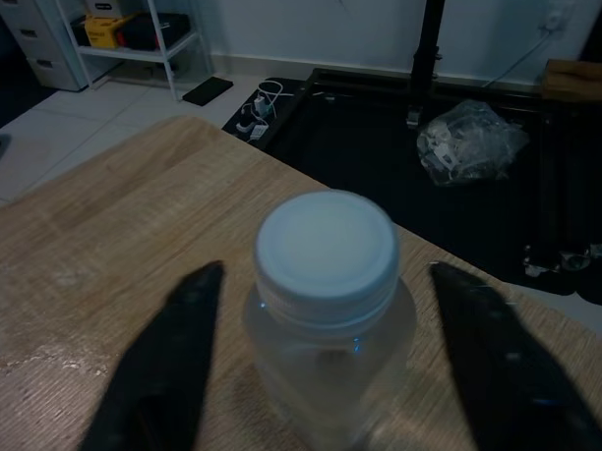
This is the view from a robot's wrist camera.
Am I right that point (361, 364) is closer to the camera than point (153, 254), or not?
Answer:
Yep.
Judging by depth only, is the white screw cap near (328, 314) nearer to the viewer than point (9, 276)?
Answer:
Yep.
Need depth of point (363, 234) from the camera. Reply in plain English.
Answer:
Approximately 10 centimetres.
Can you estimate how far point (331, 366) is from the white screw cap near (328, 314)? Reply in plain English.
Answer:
3 centimetres
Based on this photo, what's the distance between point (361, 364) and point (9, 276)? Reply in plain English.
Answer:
Around 27 centimetres, point to point.
